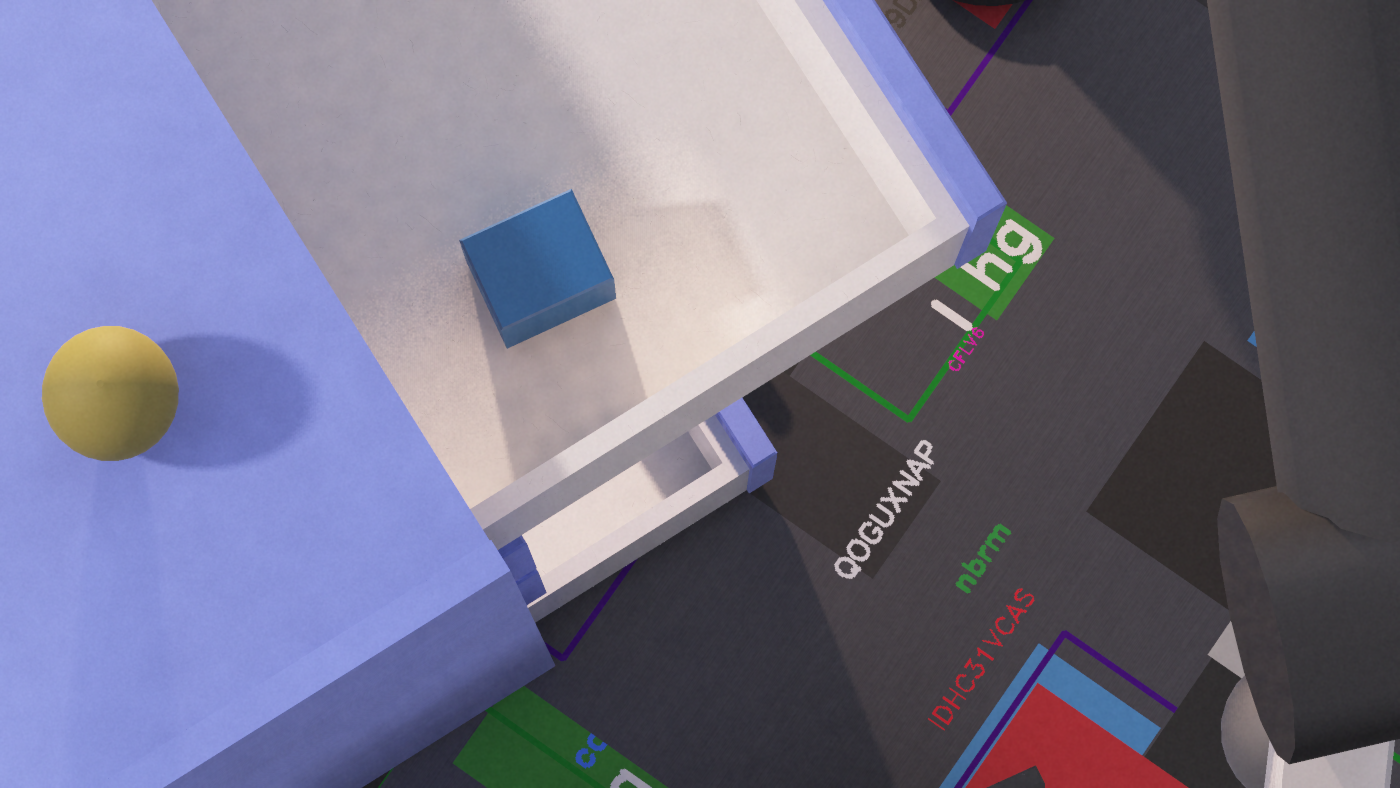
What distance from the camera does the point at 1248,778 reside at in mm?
1364

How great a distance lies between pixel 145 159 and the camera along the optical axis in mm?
1228

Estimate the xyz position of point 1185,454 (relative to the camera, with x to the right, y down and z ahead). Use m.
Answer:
(0.212, 0.026, 1.653)

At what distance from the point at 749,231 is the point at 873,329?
337 mm

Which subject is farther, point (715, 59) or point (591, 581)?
point (591, 581)

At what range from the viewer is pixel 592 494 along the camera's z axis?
1.632m

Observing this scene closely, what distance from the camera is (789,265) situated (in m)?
1.327

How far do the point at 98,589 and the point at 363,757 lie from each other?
1.027ft

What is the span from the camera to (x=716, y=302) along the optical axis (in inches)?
52.18

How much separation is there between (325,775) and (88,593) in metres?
0.290

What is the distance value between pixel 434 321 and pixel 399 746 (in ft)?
0.941

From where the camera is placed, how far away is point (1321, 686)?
104.0cm

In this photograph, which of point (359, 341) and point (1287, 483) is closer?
point (1287, 483)

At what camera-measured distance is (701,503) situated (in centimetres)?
157.6

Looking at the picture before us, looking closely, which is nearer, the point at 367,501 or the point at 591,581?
the point at 367,501

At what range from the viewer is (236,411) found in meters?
1.216

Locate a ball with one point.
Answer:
(110, 393)

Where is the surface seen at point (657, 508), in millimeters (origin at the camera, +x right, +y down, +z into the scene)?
(-18, 47, 1559)
